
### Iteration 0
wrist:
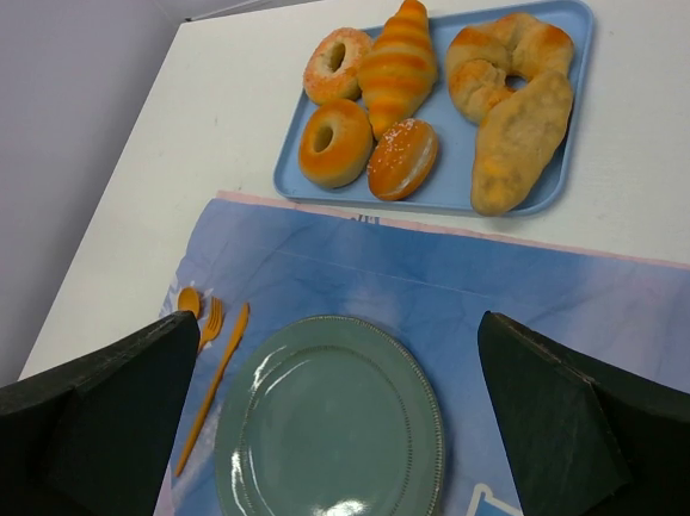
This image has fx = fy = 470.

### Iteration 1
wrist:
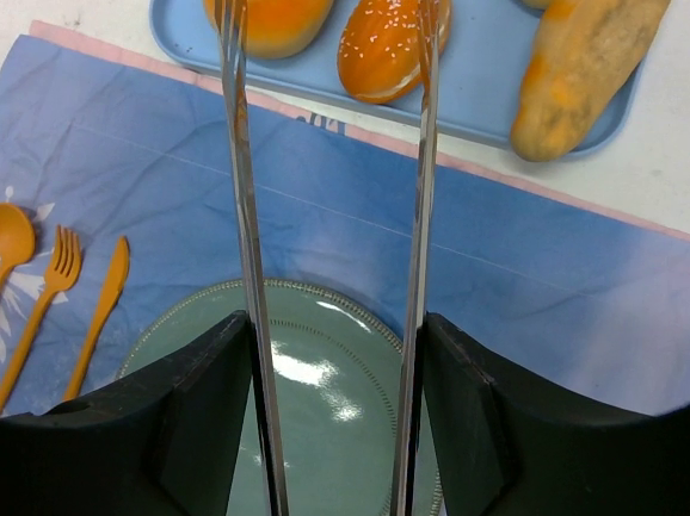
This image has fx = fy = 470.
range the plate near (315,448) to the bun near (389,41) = 24.9 cm
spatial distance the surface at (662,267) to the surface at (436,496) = 19.4 cm
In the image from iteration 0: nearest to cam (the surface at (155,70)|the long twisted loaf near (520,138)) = the long twisted loaf near (520,138)
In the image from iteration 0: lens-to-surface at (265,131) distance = 59.0 cm
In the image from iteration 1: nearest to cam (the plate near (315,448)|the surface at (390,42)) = the surface at (390,42)
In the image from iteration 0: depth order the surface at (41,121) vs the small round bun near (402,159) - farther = the surface at (41,121)
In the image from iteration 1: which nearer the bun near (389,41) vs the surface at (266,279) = the bun near (389,41)
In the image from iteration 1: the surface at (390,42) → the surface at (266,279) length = 15.7 cm
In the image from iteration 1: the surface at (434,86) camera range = 27.9 cm
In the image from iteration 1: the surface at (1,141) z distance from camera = 32.6 cm
